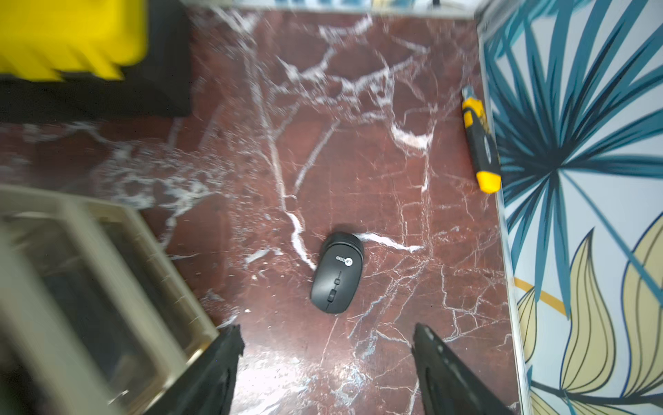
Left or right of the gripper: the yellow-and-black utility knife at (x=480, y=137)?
right
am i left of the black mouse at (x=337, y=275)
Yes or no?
yes
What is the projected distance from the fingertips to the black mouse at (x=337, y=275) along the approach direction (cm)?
16.4 cm
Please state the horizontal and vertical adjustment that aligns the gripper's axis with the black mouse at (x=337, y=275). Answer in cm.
1.3 cm to the right / 11.9 cm down
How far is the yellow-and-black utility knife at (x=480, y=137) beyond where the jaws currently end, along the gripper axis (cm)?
28.9 cm
